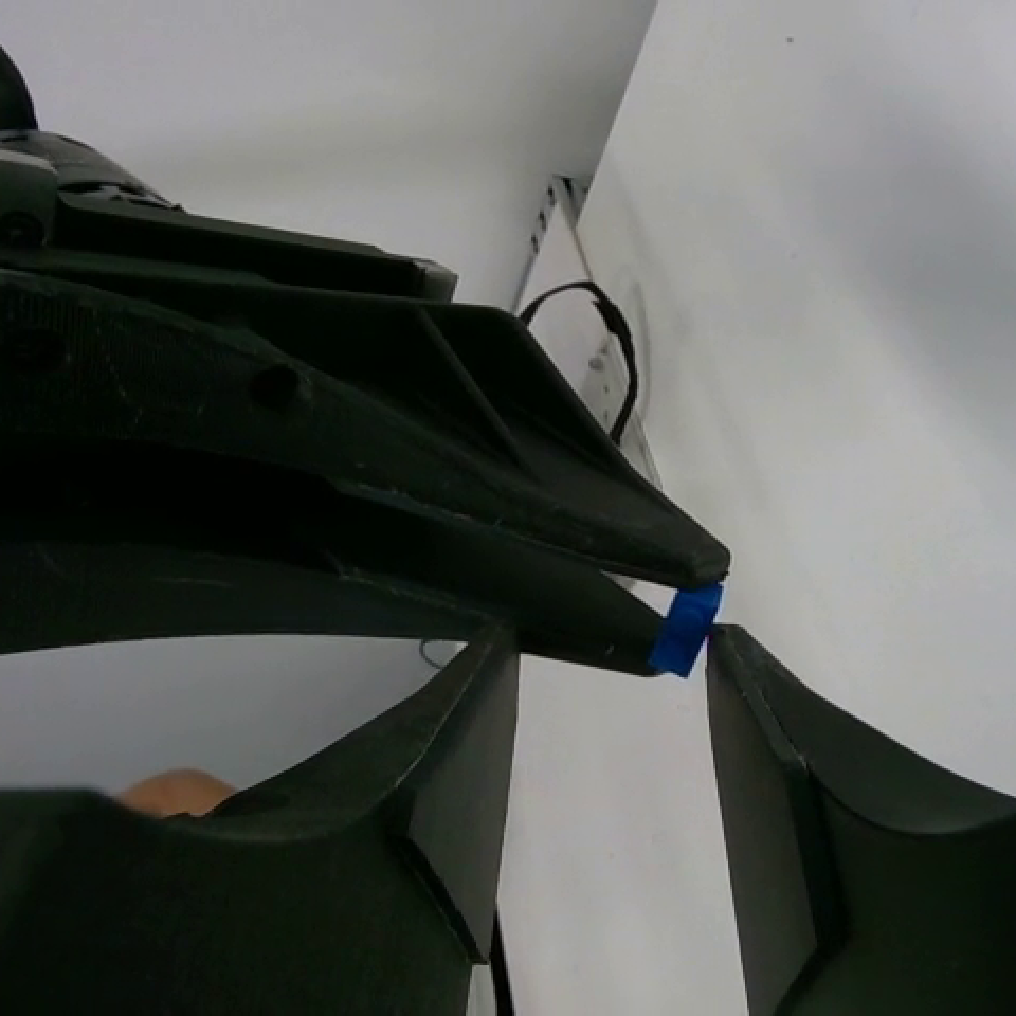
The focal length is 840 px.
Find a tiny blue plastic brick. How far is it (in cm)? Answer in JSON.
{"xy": [684, 633], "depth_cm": 14.6}
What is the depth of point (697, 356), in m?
0.579
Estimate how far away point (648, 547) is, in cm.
14.4
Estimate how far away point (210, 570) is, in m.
0.142
